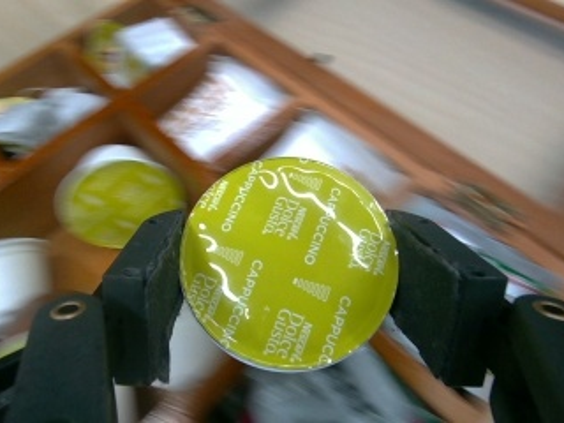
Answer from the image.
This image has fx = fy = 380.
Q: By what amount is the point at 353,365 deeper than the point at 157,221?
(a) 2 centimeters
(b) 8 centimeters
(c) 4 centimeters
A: c
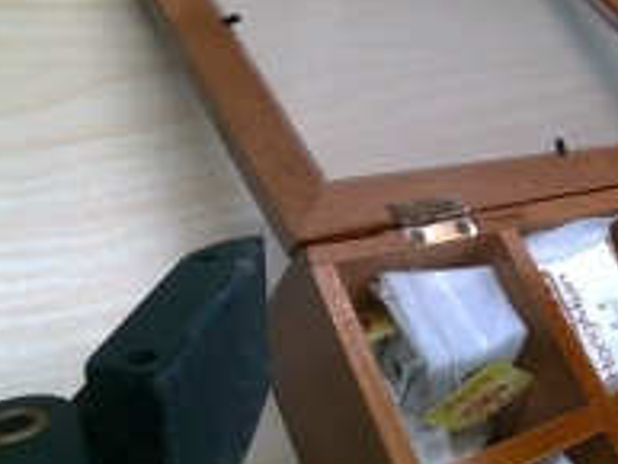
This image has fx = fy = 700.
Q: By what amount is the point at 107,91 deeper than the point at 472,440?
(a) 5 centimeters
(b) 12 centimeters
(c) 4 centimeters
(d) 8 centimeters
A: a
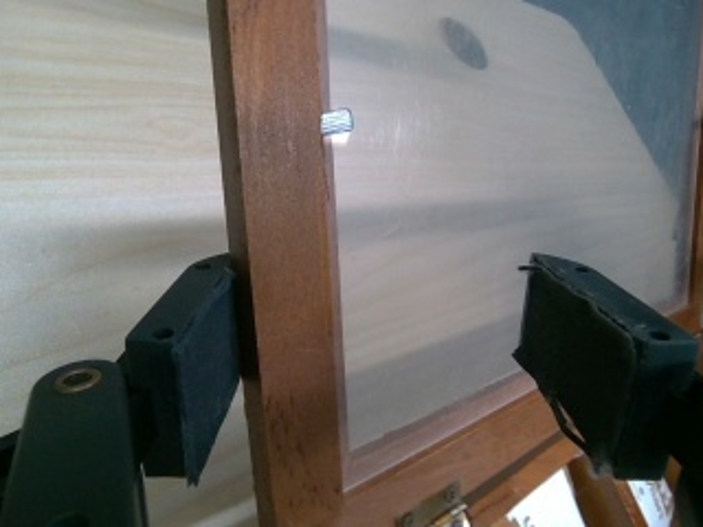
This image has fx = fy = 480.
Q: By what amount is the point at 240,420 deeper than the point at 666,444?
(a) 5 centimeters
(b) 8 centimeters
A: b
